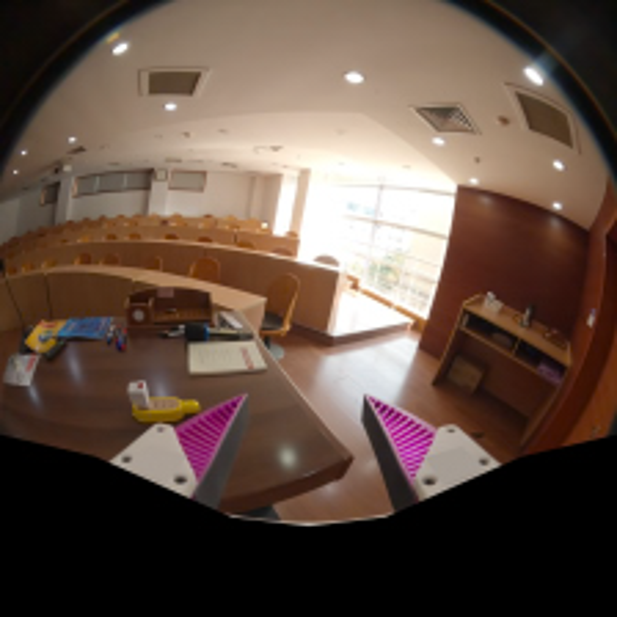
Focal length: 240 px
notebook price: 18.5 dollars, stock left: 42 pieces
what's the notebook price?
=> 18.5 dollars
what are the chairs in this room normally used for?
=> they're for people to sit on.
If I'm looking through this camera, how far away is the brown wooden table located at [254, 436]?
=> 1.7ft, roughly.
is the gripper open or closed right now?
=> the gripper is open, with a wide gap between its fingers.
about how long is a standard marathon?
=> a marathon is about 42.2 kilometers long.
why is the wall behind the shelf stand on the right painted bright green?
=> it isn't green, it's reddish brown
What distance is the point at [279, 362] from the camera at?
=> Somewhere near 8.3ft.
